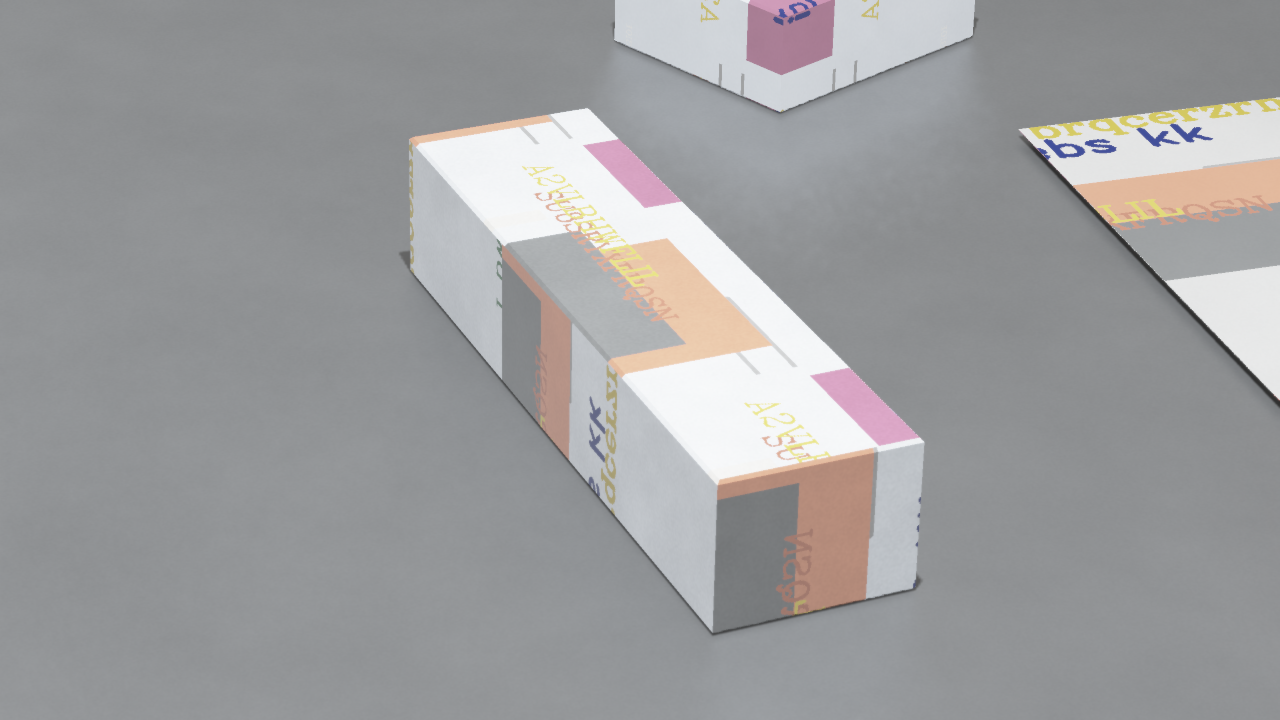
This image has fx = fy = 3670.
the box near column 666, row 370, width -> 59mm
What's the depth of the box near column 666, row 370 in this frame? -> 785mm
